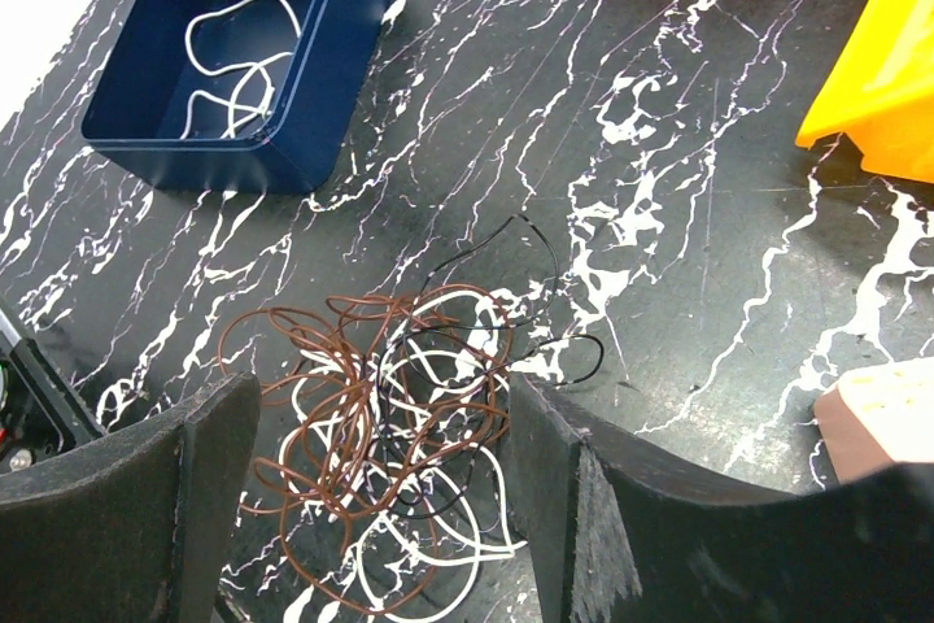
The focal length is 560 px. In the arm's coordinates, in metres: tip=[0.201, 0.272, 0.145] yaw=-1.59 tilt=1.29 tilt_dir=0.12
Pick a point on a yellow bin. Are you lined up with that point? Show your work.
Yellow bin: at (887, 97)
Where the gripper would land if it went straight down: (514, 450)
Gap right in the image ~ 0.153 m
Gap up in the image ~ 0.098 m
Image right, in the arm's axes = (cos(yaw), sin(yaw)) = (cos(-1.59), sin(-1.59)) = (-0.019, -1.000)
Image up, in the arm's axes = (-sin(yaw), cos(yaw)) = (1.000, -0.019)
Move = gap right * image right + gap up * image up = 0.153 * (-0.019, -1.000) + 0.098 * (1.000, -0.019) = (0.095, -0.155) m
Target = tip + move = (0.201, 0.272) + (0.095, -0.155) = (0.296, 0.117) m
Distance to move = sqrt(0.095**2 + (-0.155)**2) = 0.182 m
Lined up (within 0.02 m)? 0.182 >= 0.02, so no
